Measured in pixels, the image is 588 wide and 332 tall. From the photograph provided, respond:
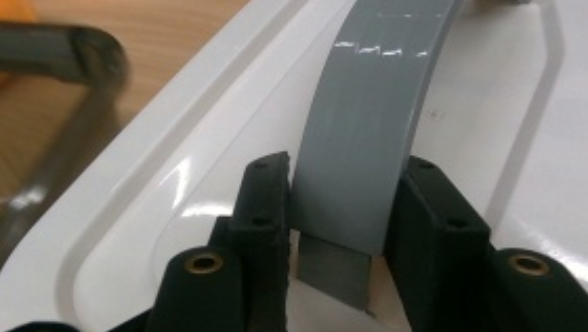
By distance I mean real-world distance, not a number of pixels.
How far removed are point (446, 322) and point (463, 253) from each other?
0.043 ft

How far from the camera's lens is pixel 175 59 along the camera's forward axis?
40.1 centimetres

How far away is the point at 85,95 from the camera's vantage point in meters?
0.373

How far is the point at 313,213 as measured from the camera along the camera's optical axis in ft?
0.310

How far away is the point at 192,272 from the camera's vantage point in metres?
0.068

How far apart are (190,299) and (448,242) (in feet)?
0.132

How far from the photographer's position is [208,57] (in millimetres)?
182

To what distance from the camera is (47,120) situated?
35.7 centimetres

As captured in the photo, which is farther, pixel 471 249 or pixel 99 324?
pixel 99 324

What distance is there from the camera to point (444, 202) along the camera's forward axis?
79 millimetres

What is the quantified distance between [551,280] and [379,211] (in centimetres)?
3.2

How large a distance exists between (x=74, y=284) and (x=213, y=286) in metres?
0.062

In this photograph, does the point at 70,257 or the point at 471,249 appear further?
the point at 70,257

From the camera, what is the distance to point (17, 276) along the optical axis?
10.6cm

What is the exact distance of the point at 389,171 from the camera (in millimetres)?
88

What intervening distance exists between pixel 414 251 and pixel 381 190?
0.014 m

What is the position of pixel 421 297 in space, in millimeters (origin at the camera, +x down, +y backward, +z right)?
(23, -78, 22)

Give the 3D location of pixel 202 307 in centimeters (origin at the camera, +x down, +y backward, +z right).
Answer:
(1.9, -6.1, -1.2)

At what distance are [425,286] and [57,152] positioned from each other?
32.6cm

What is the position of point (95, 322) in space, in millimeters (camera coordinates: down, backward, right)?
(35, -102, -45)
